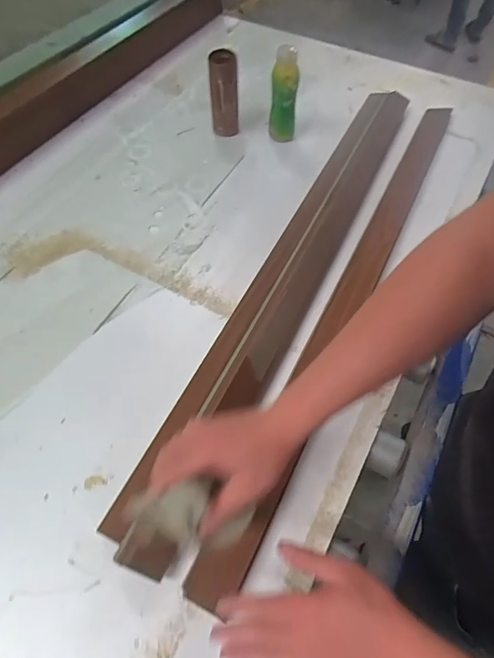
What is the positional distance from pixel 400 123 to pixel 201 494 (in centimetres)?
92.9

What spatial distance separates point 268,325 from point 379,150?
0.52 metres

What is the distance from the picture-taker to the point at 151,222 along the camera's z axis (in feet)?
2.56

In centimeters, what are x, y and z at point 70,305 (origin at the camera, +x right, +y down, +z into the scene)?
(-30.0, -4.0, 68.0)

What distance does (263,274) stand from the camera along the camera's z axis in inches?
25.54

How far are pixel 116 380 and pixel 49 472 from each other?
149mm

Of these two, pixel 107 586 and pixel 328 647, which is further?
pixel 107 586

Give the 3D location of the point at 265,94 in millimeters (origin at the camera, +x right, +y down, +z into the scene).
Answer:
(55, -691, 1179)

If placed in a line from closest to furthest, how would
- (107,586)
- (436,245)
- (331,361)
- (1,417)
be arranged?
(436,245) < (331,361) < (107,586) < (1,417)

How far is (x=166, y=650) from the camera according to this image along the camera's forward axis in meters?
0.43

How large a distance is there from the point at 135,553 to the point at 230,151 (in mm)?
764

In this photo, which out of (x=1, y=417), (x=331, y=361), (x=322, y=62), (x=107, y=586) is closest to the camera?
(x=331, y=361)

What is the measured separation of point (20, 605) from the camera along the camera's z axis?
45.5 cm

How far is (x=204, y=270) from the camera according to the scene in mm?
714

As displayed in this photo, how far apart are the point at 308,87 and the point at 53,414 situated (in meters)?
0.94

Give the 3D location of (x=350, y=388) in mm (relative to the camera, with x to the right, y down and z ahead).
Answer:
(96, 56, 367)

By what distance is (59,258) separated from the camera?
73.8 cm

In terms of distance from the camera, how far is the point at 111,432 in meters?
0.57

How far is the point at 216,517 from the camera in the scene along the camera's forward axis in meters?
0.35

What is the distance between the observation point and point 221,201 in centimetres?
80.0

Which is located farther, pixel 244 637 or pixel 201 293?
pixel 201 293

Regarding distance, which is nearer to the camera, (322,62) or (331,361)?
(331,361)

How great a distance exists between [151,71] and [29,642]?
124.2 centimetres
